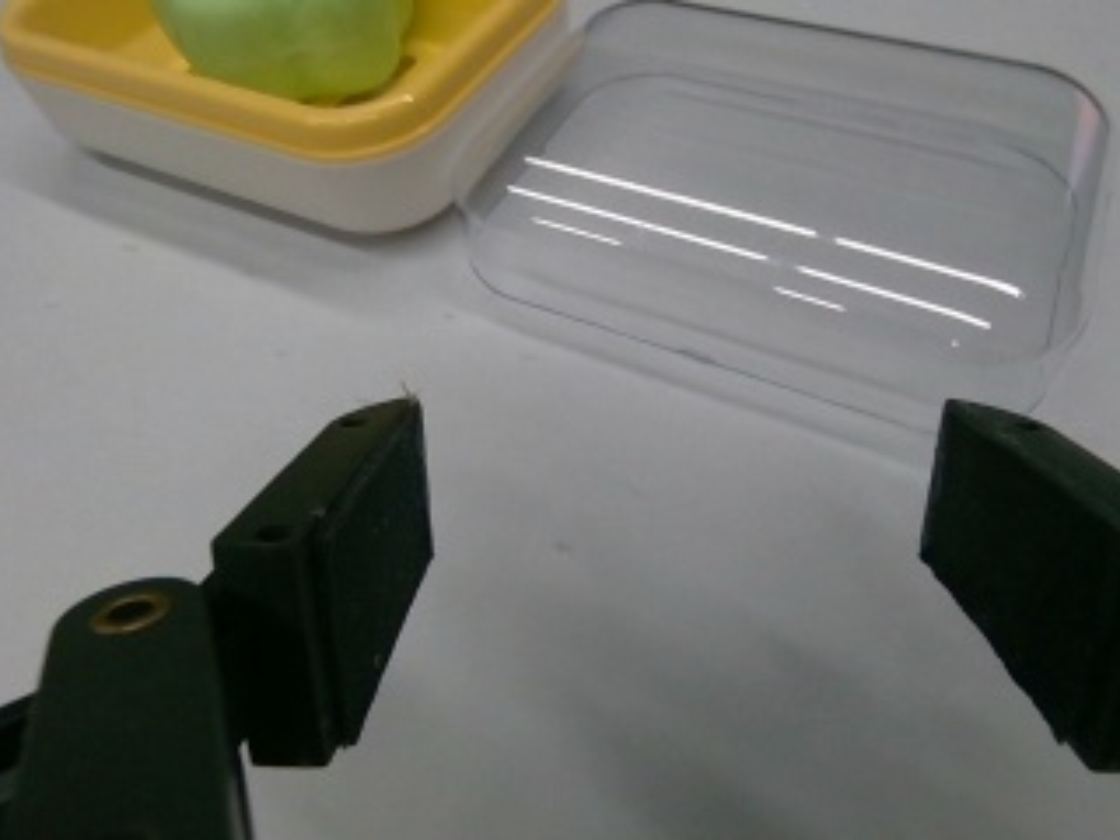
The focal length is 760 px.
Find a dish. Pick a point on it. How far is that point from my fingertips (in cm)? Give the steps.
Where the fingertips would meet: pixel (671, 464), depth ≈ 11.2 cm
Dish: pixel (271, 148), depth ≈ 16.3 cm
Forward = object depth − fingertip depth = 16.3 − 11.2 = 5.1 cm
Right of the fingertips ≈ -8.2 cm
Down from the fingertips ≈ -6.5 cm
Total distance = √(forward² + right² + down²) = √(5.1² + (-8.2)² + (-6.5)²) = 11.6 cm
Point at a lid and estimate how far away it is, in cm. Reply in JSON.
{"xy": [799, 211], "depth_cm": 18.2}
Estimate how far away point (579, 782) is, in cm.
11.4
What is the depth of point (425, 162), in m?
0.165
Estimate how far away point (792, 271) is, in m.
0.171
